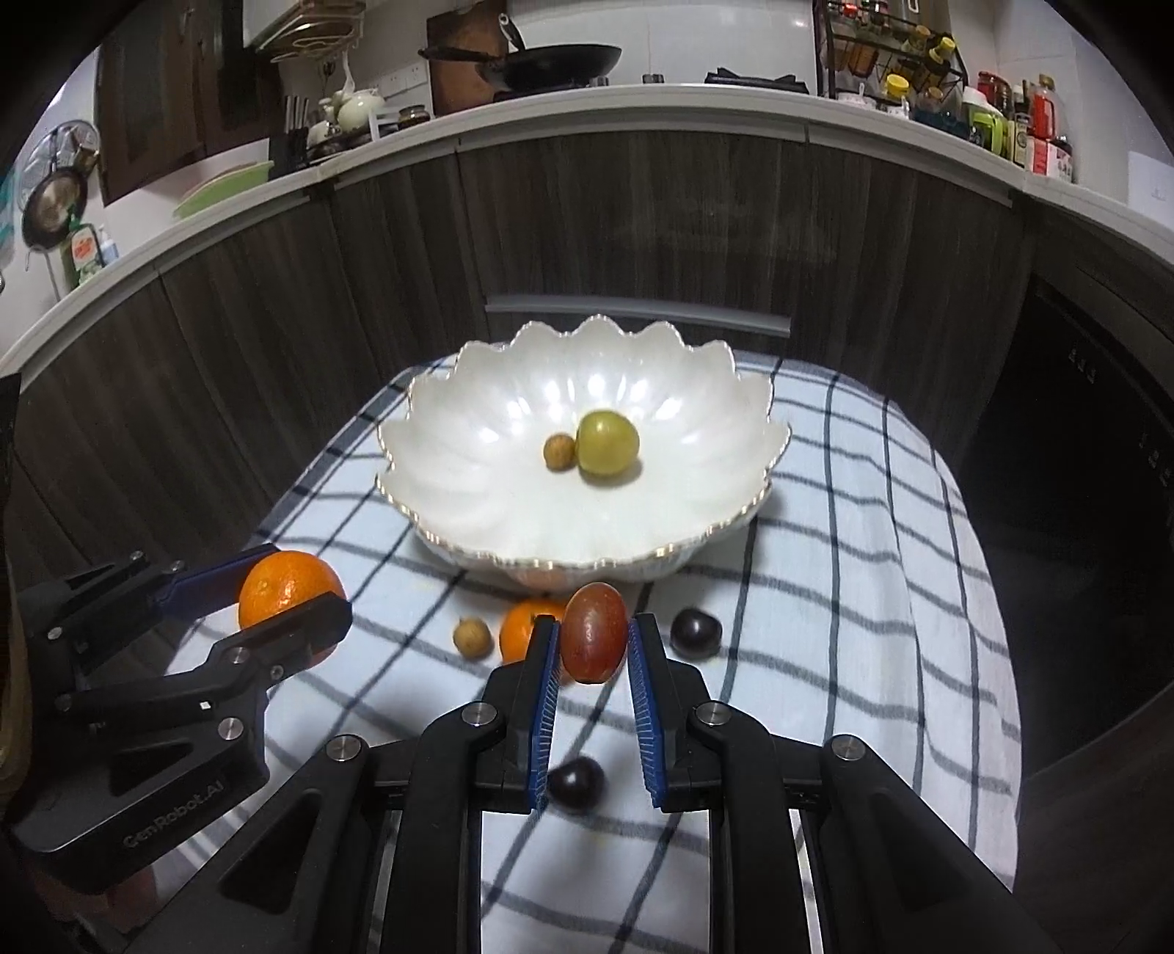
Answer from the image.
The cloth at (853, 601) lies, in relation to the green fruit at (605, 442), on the right side of it in the image.
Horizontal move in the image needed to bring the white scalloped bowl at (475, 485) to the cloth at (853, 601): right.
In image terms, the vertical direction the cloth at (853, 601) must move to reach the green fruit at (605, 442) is up.
